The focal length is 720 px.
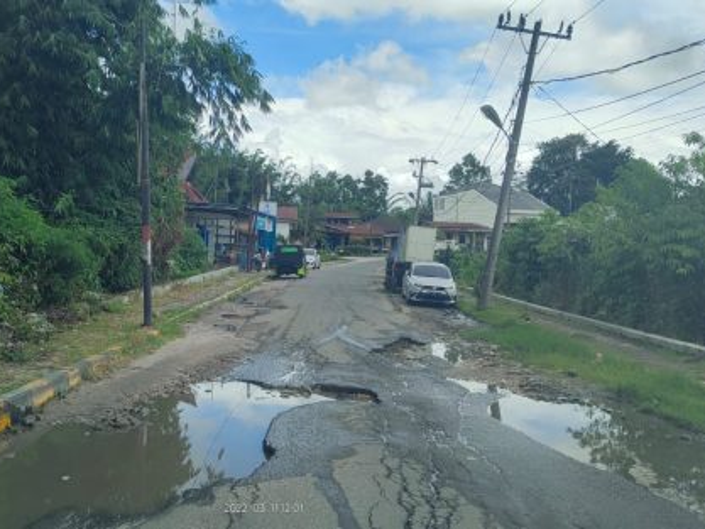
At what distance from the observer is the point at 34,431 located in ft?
22.0

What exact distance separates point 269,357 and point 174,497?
6.82 m

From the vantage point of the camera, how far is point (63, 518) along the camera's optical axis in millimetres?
4559

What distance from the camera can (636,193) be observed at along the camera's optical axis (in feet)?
60.5

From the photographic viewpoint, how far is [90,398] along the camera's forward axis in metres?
8.21

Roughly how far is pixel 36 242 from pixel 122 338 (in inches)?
90.3

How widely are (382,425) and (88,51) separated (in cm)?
1014

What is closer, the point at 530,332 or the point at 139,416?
the point at 139,416

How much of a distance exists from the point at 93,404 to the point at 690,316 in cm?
1373

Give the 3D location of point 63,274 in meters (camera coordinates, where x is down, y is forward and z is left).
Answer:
(0.20, 13.68, 5.69)

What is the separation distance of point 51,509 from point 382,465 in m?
2.62

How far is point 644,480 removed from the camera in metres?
6.43

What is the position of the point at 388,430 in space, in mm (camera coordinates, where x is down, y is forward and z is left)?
(1642, 7265, -338)

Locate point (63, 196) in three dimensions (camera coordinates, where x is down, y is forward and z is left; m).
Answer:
(-1.40, 14.34, 5.96)

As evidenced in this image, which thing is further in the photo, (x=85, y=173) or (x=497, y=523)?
(x=85, y=173)

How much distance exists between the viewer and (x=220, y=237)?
4716 centimetres

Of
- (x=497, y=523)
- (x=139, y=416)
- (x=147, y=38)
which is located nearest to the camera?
(x=497, y=523)

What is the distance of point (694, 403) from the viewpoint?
983 centimetres

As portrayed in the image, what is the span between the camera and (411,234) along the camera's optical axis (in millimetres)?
33517

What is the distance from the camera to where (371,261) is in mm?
80727

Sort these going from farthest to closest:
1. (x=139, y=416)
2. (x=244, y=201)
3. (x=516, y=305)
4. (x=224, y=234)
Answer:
(x=244, y=201) > (x=224, y=234) > (x=516, y=305) > (x=139, y=416)

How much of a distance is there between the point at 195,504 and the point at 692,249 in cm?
1412
